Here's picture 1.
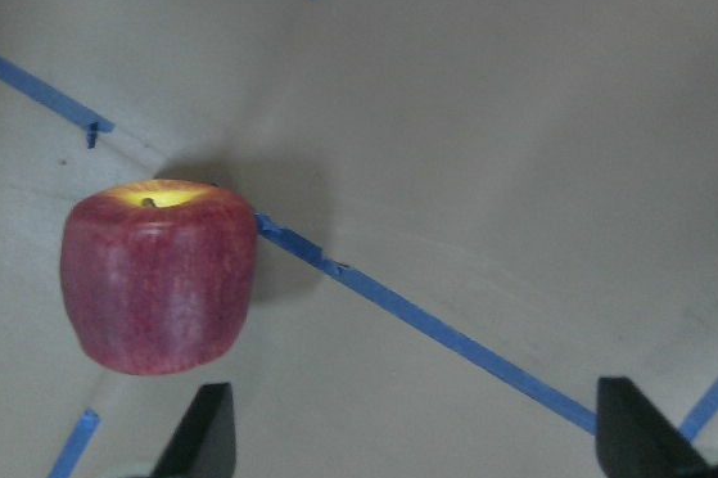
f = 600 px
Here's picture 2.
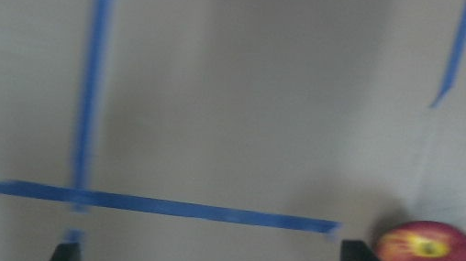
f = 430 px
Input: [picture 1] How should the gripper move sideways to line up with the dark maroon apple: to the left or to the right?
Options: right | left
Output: left
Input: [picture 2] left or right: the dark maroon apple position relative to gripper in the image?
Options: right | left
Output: right
